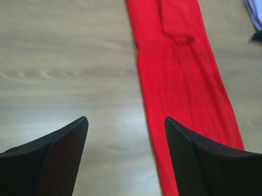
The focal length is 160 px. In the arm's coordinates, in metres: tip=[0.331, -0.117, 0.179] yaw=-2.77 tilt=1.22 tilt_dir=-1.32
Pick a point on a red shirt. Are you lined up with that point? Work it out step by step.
Red shirt: at (180, 81)
Going straight down, the gripper lands at: (103, 137)
Gap right in the image ≈ 0.171 m
Gap up in the image ≈ 0.130 m
Image right, in the arm's axes = (cos(yaw), sin(yaw)) = (cos(-2.77), sin(-2.77)) = (-0.932, -0.363)
Image up, in the arm's axes = (-sin(yaw), cos(yaw)) = (0.363, -0.932)
Move = gap right * image right + gap up * image up = 0.171 * (-0.932, -0.363) + 0.130 * (0.363, -0.932) = (-0.112, -0.183) m
Goal = tip + move = (0.331, -0.117) + (-0.112, -0.183) = (0.219, -0.300) m
Length of the move = sqrt((-0.112)^2 + (-0.183)^2) = 0.215 m
Lined up (within 0.02 m)? 0.215 >= 0.02, so no
